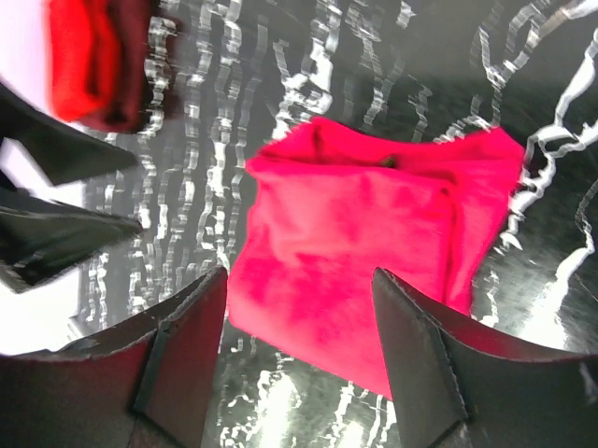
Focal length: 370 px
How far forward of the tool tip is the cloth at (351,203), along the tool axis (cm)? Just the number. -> 11.2
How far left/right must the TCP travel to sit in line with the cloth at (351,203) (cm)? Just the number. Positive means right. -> 3.9
